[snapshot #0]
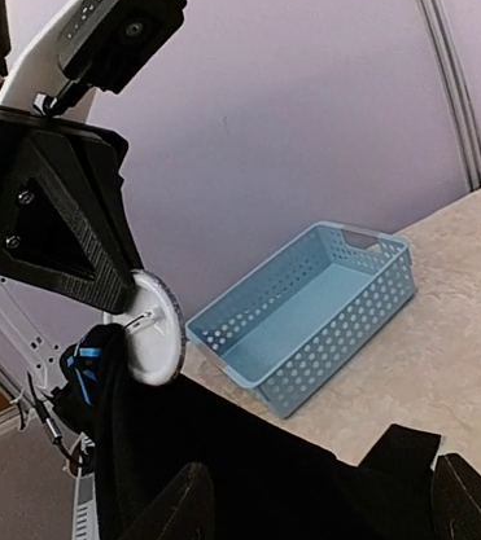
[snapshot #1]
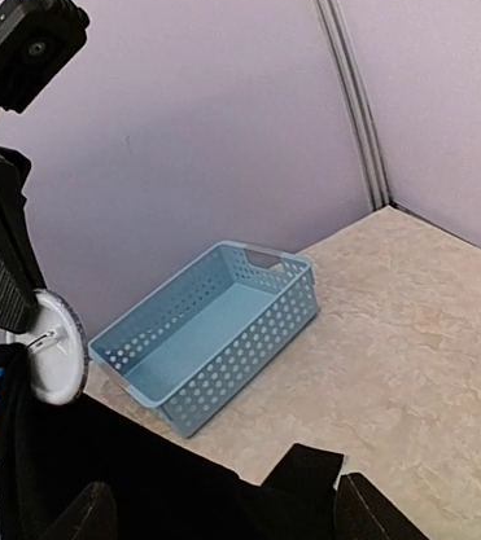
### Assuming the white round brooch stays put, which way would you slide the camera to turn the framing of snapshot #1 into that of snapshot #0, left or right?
left

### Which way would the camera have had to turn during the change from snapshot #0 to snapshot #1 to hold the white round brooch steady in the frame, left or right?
left

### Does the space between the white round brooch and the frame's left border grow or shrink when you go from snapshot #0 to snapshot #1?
shrink

